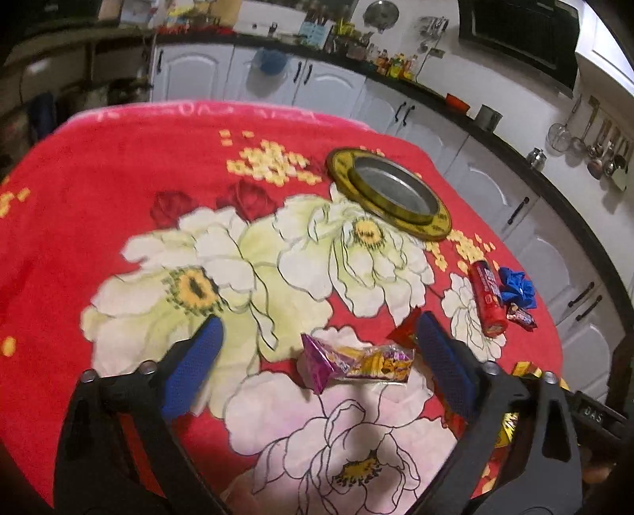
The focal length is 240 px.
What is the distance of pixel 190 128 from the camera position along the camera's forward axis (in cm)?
26.1

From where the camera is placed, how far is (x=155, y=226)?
6.26 inches

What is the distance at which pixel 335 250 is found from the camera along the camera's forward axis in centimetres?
19.6

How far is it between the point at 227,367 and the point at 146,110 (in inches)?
17.75

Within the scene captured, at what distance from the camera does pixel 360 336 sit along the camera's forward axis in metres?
0.156

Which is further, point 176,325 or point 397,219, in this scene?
point 397,219

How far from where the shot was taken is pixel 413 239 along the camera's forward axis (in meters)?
0.253

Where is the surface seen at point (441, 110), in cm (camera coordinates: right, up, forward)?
(56.7, 65.0, 87.4)

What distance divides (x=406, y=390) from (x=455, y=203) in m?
0.368

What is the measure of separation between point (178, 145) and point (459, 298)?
0.353 metres

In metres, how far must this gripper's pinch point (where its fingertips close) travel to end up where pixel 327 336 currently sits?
0.025

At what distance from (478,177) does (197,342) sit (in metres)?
1.041

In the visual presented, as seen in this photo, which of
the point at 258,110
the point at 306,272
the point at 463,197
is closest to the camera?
the point at 306,272

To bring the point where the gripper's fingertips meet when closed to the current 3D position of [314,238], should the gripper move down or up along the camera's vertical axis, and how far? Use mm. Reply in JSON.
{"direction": "up", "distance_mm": 46}

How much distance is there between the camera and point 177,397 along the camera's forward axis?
0.063 m

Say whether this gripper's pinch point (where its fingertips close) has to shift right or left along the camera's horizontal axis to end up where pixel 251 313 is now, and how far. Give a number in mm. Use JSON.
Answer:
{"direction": "left", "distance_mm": 38}

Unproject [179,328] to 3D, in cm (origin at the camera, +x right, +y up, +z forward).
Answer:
(-7.6, -4.2, 11.4)

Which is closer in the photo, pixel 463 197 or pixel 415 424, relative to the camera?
pixel 415 424

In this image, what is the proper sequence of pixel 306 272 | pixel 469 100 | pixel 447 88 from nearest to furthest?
pixel 306 272, pixel 469 100, pixel 447 88

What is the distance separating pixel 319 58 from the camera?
1.063 meters

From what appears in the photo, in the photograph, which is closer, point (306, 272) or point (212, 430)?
point (212, 430)

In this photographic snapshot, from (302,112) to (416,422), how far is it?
0.597 meters

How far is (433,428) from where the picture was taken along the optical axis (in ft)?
0.400

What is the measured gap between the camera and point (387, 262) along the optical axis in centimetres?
21.2

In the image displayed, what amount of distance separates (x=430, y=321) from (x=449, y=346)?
0.062ft

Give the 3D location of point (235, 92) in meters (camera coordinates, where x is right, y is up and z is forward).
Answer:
(-0.440, 0.863, 1.060)

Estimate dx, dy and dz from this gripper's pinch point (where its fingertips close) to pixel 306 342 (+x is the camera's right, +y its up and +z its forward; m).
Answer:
(-0.005, -0.013, -0.008)
